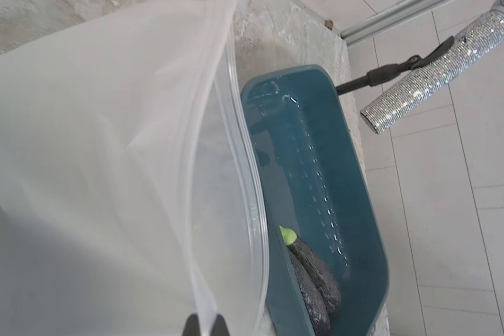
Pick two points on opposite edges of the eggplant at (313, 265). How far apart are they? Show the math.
Physical size ≈ 12.8 cm
Edges: (291, 229), (339, 308)
Size in pixels = √((339 - 291)² + (308 - 229)²) = 92 px
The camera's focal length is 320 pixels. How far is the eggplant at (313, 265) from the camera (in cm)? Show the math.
Depth = focal length · physical size / size in pixels = 320 · 12.8 / 92 = 44.5 cm
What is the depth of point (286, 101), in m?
0.515
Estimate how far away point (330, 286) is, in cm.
44.3
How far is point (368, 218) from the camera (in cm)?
50.8
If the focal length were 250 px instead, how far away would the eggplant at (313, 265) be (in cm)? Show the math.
Depth = focal length · physical size / size in pixels = 250 · 12.8 / 92 = 34.8 cm
